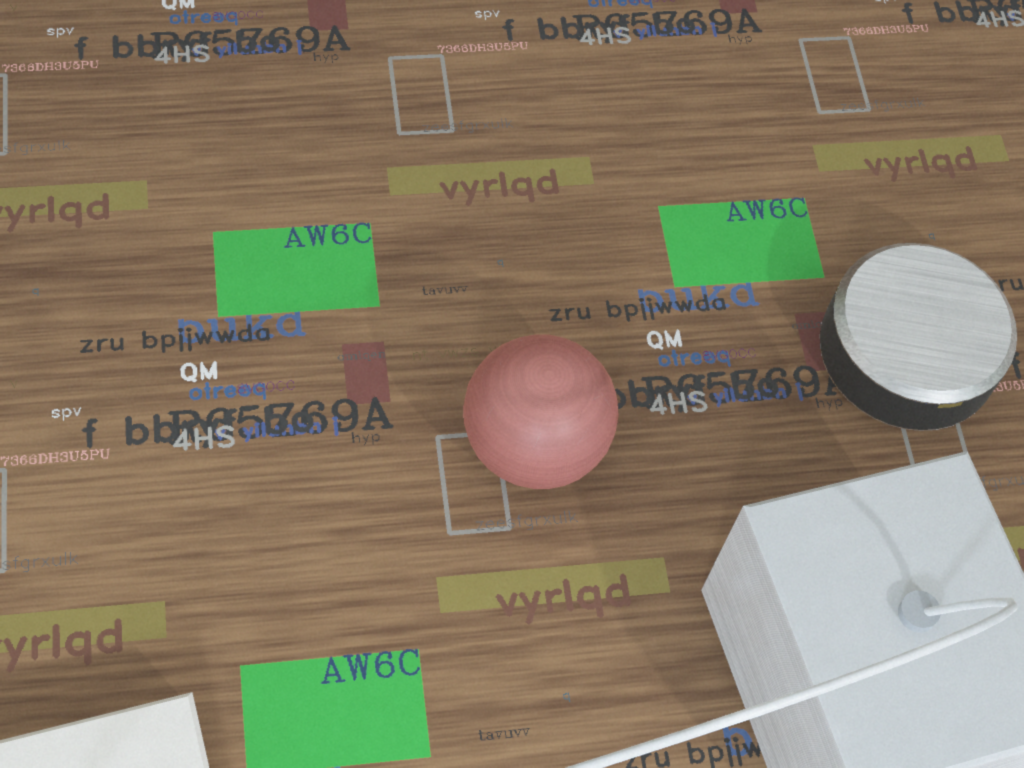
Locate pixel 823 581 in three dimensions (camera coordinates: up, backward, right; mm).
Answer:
(-75, -673, 119)

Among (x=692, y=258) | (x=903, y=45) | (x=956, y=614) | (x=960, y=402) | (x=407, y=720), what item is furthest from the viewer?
(x=903, y=45)

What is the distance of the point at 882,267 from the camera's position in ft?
2.67

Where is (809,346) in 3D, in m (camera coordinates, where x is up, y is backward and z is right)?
(0.018, -0.830, 0.140)

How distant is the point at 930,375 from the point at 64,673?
1.294ft

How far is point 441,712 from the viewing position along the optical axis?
72.8 cm

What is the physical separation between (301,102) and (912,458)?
13.41 inches

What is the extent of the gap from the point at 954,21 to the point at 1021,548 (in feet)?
0.99

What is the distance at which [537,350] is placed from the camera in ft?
2.43

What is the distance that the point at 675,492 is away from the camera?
786 mm

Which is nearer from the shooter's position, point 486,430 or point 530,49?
point 486,430

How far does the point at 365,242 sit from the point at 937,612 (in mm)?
325

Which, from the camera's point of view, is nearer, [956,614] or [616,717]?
[956,614]

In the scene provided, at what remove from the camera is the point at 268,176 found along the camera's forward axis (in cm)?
84.7

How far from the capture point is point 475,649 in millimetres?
742

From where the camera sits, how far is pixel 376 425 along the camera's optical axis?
2.586 feet

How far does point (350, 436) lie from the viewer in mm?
784
